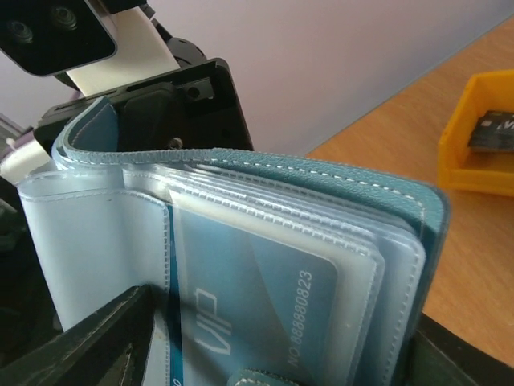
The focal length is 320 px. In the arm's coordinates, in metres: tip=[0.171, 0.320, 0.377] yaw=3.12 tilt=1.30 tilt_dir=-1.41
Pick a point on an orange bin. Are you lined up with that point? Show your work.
Orange bin: pixel (495, 178)
Where the gripper would land if lowered straight down: below the picture
Gap right in the picture: about 0.162 m
Gap up in the picture: about 0.257 m
Picture right, in the arm's axes = (cos(yaw), sin(yaw)) = (cos(3.12), sin(3.12)) = (-1.000, 0.022)
Picture up, in the arm's axes = (-sin(yaw), cos(yaw)) = (-0.022, -1.000)
Move = gap right * picture right + gap up * picture up = 0.162 * (-1.000, 0.022) + 0.257 * (-0.022, -1.000) = (-0.168, -0.253) m
Target = tip + move = (0.171, 0.320) + (-0.168, -0.253) = (0.003, 0.067) m
Length of the move = sqrt((-0.168)^2 + (-0.253)^2) = 0.304 m
Lined up (within 0.02 m)? 0.304 >= 0.02, so no
